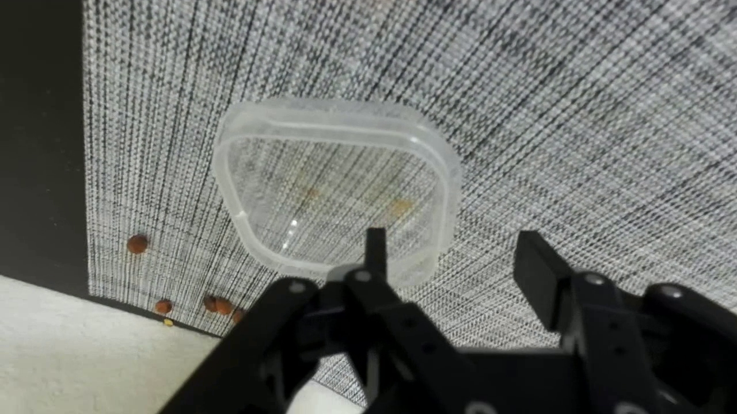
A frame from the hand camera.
How do the surface at (x=107, y=62) and the grey mat at (x=144, y=143) compare, which is closer to the camera? Answer in JSON.
Answer: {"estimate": "surface at (x=107, y=62)"}
